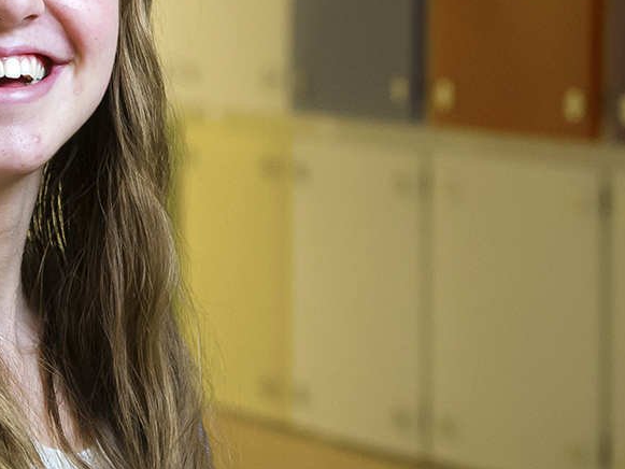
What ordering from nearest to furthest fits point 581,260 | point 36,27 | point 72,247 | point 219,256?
point 36,27, point 72,247, point 581,260, point 219,256

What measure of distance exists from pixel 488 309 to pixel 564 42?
633 mm

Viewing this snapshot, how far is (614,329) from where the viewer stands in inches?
127

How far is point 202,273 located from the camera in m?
3.95

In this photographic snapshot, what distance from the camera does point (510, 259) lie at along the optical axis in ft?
11.0

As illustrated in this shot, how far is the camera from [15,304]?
144 centimetres

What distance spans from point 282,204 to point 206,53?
18.4 inches

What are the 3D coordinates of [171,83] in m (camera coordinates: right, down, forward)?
(-0.38, -0.41, 3.92)

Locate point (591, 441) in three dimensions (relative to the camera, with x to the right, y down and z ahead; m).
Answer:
(0.61, 0.45, 3.29)

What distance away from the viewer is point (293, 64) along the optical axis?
3671 mm

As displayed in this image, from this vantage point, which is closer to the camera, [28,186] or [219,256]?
[28,186]

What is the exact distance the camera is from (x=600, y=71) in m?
3.21

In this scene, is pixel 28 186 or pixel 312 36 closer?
pixel 28 186

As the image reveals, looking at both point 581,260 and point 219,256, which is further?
point 219,256

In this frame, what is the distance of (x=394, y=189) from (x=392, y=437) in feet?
2.00

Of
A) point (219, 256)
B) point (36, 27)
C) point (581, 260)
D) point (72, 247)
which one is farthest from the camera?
point (219, 256)

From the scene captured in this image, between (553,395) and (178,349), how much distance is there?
75.9 inches

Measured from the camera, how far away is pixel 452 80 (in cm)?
340

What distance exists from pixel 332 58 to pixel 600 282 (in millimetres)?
863

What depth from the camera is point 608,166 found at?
3203mm

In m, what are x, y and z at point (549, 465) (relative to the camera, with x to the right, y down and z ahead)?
(0.53, 0.52, 3.36)

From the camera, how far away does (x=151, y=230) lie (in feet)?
4.94

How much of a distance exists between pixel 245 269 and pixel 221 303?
14 centimetres
